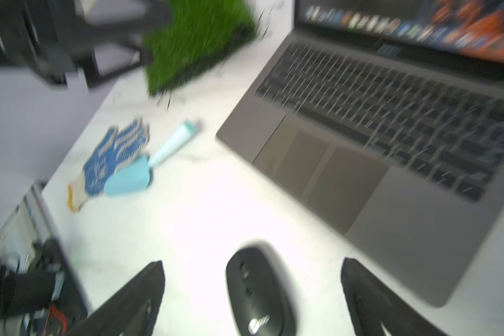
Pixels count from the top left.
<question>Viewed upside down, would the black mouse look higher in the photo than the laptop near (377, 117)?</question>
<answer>yes</answer>
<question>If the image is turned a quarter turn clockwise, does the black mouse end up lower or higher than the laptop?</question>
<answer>higher</answer>
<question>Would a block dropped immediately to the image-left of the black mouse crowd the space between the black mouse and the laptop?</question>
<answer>no</answer>
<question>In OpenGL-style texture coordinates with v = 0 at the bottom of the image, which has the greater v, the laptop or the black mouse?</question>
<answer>the laptop</answer>
